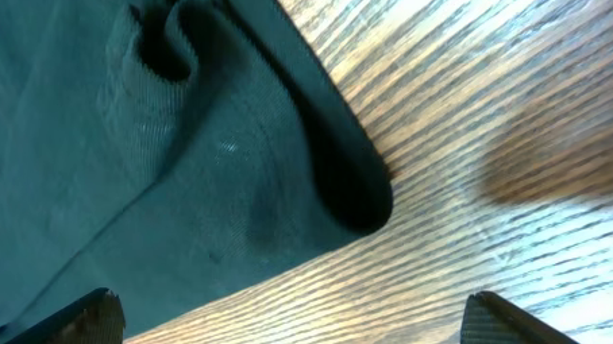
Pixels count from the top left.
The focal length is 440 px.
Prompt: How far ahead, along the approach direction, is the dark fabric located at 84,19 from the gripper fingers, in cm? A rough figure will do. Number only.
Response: 9

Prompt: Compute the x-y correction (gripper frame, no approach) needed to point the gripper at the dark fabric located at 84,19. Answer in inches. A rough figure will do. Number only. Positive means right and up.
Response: [-3, 2]

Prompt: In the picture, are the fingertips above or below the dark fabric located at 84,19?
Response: below

